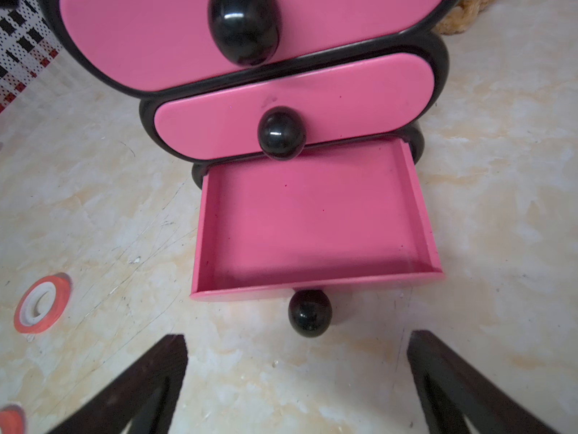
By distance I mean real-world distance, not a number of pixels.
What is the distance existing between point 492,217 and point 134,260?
33.6cm

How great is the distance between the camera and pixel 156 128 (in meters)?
0.165

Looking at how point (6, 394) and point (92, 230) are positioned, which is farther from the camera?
point (92, 230)

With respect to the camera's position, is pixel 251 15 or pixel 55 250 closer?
pixel 251 15

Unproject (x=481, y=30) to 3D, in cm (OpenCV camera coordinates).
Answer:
(23.9, -21.5, 29.3)

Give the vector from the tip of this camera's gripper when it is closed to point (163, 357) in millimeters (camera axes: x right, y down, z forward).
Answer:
(-46, -3, -9)

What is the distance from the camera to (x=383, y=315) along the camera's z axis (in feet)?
0.603

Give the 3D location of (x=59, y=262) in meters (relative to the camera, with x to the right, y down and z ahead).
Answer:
(-0.258, 0.048, 0.278)

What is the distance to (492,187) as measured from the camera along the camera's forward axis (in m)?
0.206

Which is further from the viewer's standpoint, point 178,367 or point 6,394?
point 6,394

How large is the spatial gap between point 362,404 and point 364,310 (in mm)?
57

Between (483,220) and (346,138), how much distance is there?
0.432 feet

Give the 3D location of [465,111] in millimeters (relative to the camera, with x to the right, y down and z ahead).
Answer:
(183, -102, 246)

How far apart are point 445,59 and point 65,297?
37.4 cm

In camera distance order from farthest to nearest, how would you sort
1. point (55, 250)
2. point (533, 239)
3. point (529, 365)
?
point (55, 250) → point (533, 239) → point (529, 365)

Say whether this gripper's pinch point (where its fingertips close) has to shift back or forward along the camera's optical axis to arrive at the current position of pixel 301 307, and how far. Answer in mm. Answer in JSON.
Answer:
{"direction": "forward", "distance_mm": 72}

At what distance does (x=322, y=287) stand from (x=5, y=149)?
0.587m

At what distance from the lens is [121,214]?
0.957 ft

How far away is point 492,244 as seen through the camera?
18.7cm

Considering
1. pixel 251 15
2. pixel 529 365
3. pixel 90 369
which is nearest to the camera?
pixel 251 15

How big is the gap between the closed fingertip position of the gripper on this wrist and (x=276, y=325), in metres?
0.108

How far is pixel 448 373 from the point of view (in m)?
0.076

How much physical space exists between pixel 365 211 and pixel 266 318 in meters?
0.119

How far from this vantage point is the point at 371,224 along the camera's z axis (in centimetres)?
20.6

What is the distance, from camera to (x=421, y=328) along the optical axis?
0.175 metres

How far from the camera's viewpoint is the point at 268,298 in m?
0.206

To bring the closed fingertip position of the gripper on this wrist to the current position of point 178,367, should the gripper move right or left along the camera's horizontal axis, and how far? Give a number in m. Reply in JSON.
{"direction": "left", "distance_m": 0.045}
